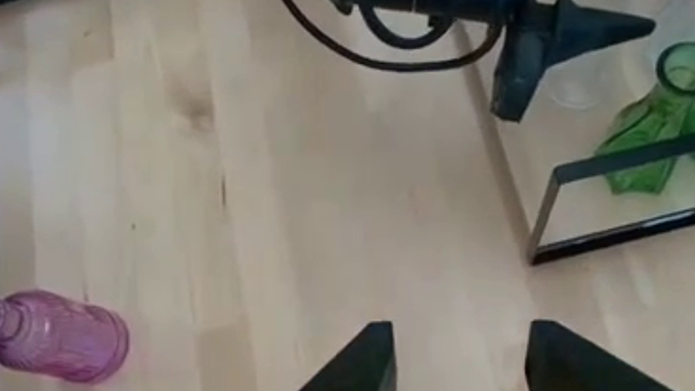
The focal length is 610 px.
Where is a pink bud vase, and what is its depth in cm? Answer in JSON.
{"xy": [53, 337], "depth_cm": 44.3}
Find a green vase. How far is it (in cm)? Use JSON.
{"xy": [650, 121], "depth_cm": 39.9}
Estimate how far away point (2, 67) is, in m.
0.633
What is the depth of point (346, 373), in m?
0.083
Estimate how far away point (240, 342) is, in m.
0.513
